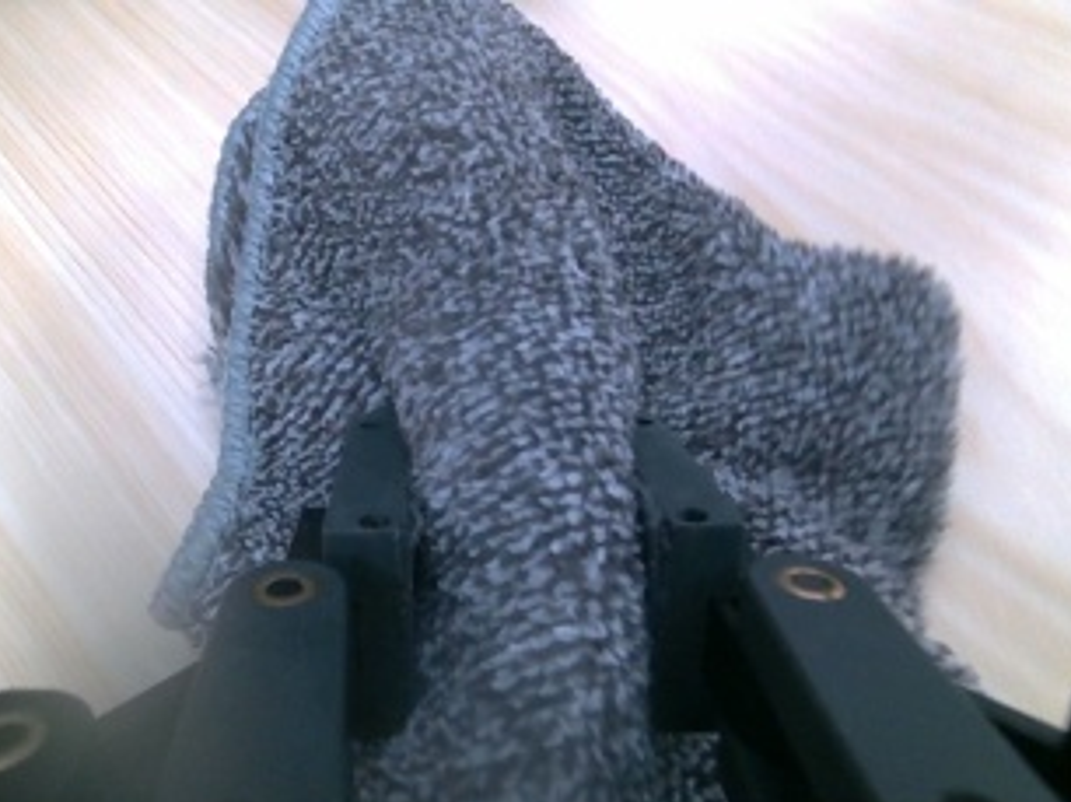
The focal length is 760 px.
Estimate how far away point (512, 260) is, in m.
0.093
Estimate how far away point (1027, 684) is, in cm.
11.1
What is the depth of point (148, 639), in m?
0.119
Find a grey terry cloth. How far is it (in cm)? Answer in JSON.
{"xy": [477, 267], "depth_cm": 9.3}
